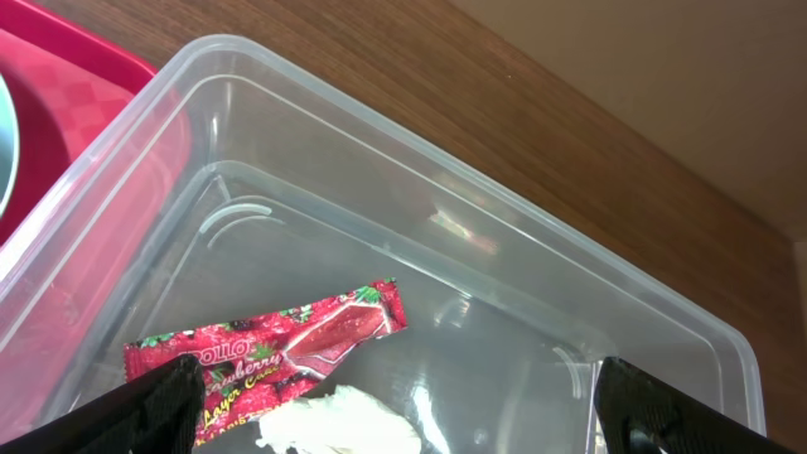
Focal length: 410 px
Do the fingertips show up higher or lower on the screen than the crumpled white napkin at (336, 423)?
Higher
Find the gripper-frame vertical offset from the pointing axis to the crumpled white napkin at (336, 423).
Down 9.3 cm
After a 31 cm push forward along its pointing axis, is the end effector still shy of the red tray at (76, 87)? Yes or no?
No
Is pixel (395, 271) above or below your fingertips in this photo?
Above
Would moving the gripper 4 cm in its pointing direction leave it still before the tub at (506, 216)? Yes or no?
Yes
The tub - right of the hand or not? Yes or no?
Yes
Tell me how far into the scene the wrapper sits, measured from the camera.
Approximately 19.8 cm
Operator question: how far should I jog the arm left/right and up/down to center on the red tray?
Left 16.6 cm / up 4.9 cm
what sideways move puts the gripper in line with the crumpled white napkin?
Left 3.0 cm
